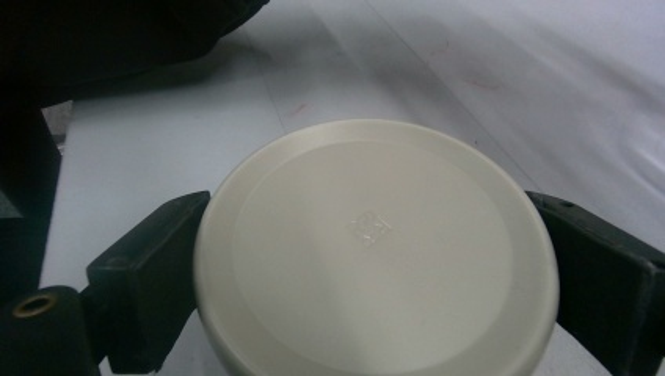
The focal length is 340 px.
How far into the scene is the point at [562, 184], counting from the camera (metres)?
Around 0.144 m.

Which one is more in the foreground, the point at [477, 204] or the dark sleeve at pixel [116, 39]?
The point at [477, 204] is nearer the lens.

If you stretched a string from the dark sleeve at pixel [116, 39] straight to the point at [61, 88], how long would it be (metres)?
Around 0.045 m.

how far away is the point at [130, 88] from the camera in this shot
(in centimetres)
Estimated at 19.3 cm.

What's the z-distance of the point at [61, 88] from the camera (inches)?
The point at [61, 88] sits about 7.3 in away.

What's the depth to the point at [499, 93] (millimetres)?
182 mm, roughly.

